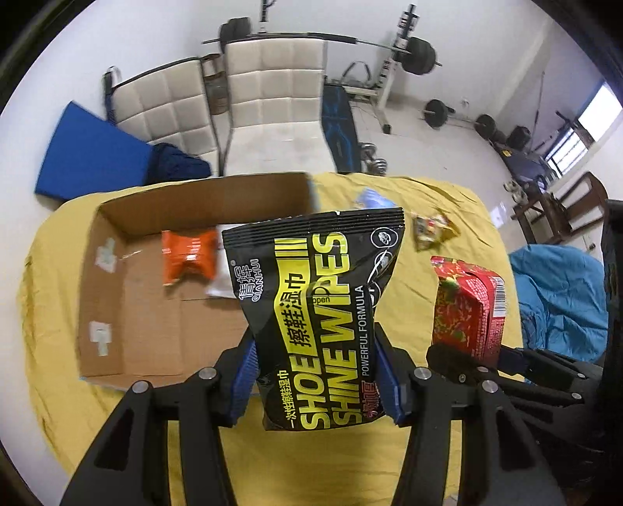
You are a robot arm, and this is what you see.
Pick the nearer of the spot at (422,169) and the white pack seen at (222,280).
the white pack seen at (222,280)
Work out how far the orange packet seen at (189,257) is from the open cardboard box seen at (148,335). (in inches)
5.7 inches
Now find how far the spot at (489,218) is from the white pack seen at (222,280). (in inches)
23.1 inches
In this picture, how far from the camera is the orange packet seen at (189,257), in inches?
12.0 inches
